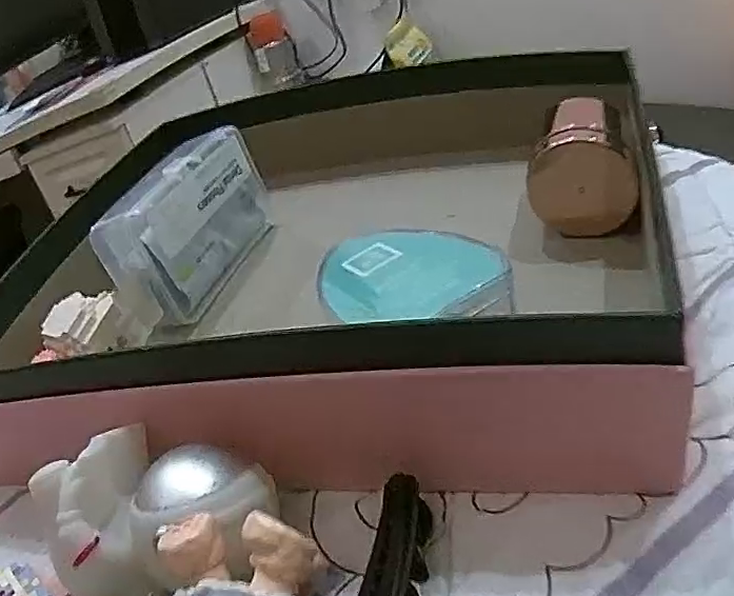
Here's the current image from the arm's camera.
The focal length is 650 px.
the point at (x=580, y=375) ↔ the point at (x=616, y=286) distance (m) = 0.101
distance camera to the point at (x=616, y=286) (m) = 0.229
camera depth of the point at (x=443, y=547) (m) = 0.163
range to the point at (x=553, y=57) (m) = 0.318
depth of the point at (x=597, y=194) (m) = 0.247
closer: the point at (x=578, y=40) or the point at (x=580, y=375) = point at (x=580, y=375)
